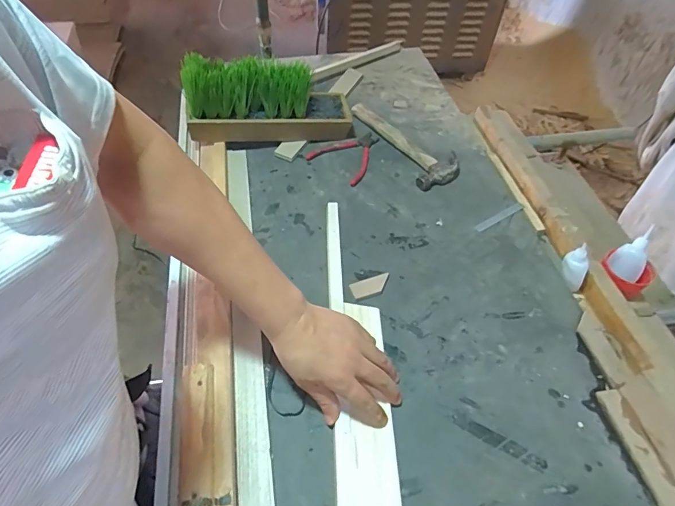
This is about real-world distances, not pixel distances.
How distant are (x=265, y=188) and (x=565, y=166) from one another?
0.720 m

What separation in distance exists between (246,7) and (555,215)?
45.57 inches

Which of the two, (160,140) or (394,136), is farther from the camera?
(394,136)

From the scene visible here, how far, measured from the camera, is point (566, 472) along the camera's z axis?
0.512m

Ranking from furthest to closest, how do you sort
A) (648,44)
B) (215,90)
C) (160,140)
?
(648,44)
(215,90)
(160,140)

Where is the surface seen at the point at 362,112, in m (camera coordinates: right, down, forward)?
(0.050, -0.288, 0.883)

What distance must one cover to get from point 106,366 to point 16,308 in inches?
3.71

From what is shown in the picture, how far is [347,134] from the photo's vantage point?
2.769ft

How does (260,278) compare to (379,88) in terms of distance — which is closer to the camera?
(260,278)

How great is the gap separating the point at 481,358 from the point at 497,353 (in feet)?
0.079

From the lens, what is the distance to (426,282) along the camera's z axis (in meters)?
0.660

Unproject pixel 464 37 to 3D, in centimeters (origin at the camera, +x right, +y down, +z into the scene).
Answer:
(71.1, -121.5, 246.0)

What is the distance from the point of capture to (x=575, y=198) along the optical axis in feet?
3.265

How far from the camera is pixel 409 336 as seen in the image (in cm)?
60.5

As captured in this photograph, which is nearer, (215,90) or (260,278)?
(260,278)

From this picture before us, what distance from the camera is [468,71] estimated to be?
266.5cm

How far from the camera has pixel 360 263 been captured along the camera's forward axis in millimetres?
673

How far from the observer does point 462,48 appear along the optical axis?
2.517 meters

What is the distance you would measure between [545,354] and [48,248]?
0.585 metres

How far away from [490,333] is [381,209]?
26.4cm

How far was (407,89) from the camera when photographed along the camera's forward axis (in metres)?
0.994

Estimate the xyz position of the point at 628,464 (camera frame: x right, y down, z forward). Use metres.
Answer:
(0.326, 0.237, 0.521)

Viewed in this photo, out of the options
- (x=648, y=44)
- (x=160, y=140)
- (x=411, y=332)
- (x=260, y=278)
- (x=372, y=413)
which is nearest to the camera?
(x=160, y=140)
